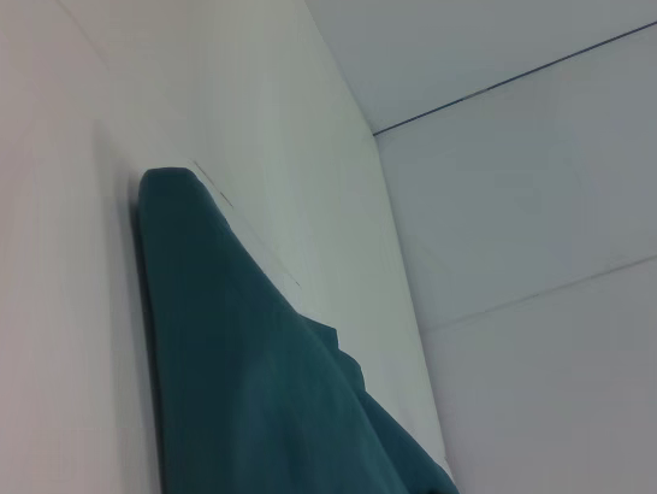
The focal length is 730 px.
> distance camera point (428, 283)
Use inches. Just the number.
42
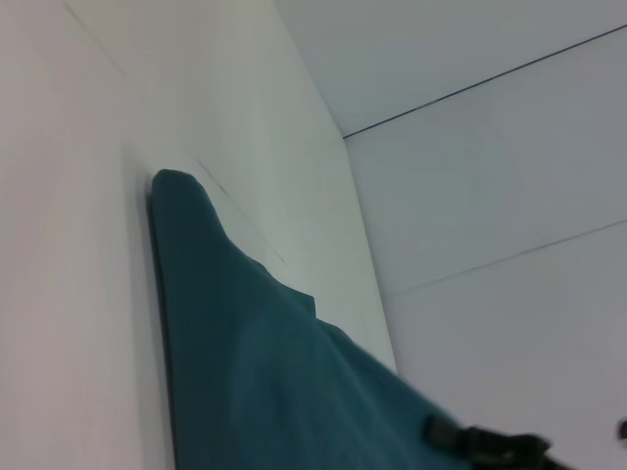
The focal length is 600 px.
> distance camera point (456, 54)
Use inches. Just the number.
42
